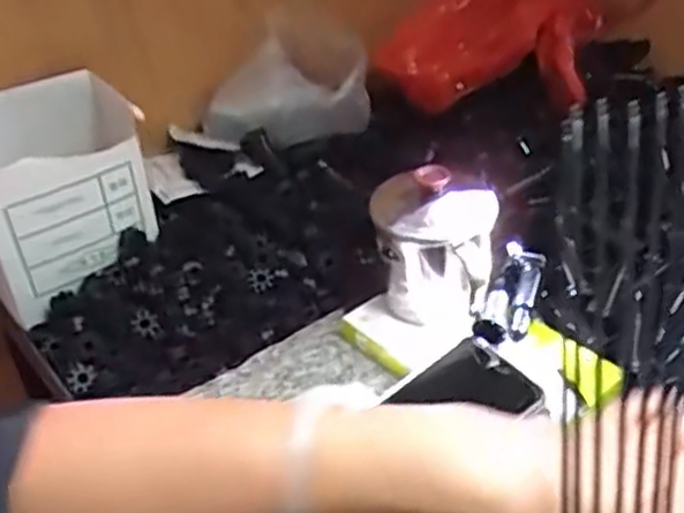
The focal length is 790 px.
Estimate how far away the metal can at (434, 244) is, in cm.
53.8
